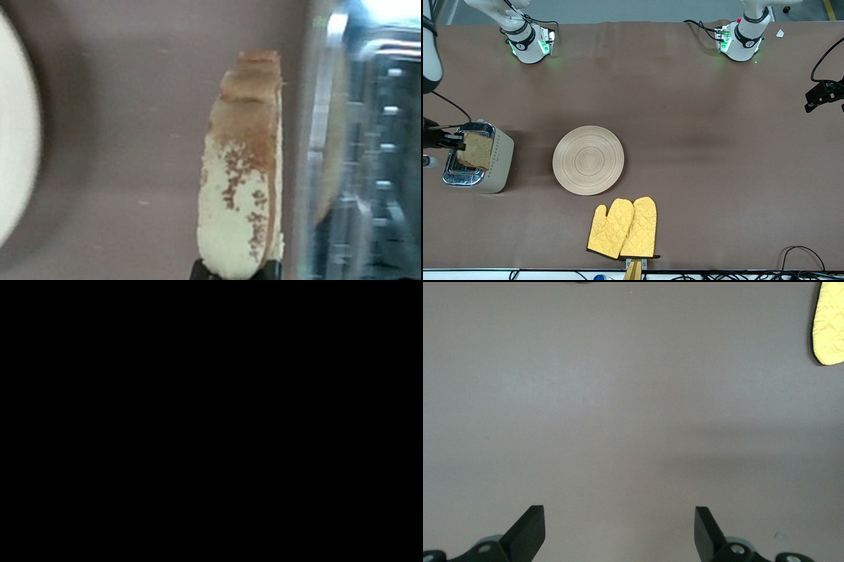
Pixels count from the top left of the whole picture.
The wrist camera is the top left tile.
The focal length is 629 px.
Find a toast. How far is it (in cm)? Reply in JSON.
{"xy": [242, 175], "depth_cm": 14.8}
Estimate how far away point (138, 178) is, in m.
0.510
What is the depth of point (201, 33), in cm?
48.7
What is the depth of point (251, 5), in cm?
48.2
